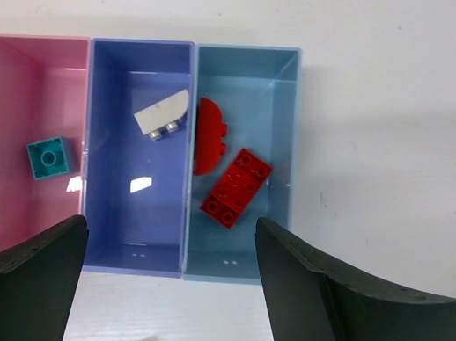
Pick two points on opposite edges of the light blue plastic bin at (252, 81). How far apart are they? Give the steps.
True span ≈ 16.6 cm
Edge pixels: (234, 282), (250, 47)
Span in pixels = √((250 - 234)² + (282 - 47)²) = 236 px
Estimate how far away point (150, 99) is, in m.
0.312
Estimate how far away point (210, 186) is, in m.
0.308
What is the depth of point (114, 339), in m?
0.319
